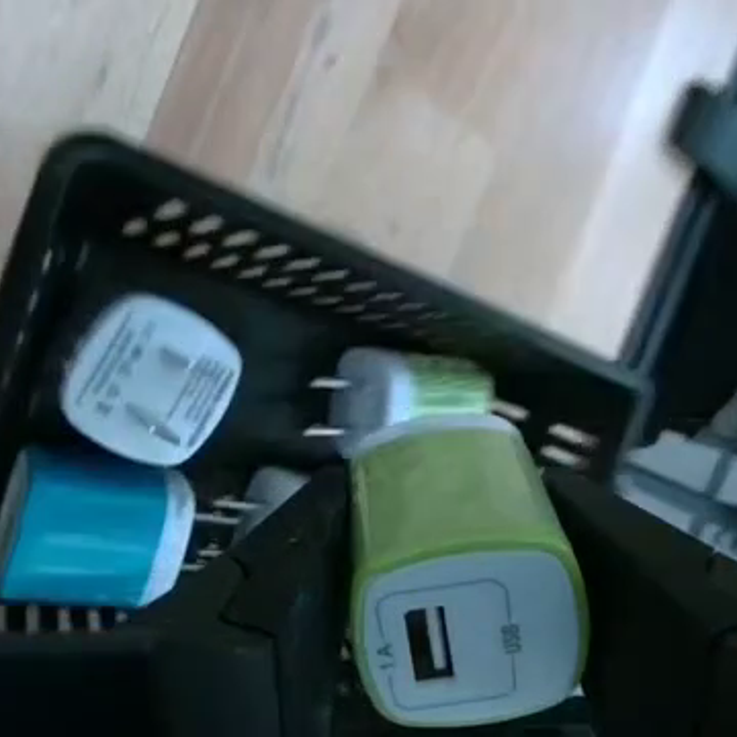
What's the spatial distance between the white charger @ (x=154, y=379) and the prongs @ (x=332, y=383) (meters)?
0.060 meters

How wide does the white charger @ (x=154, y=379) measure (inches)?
1.2 inches

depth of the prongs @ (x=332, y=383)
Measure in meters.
0.179 meters

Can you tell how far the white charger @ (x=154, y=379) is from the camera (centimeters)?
12.8 centimeters

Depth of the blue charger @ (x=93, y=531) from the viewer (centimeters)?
13.0 centimeters

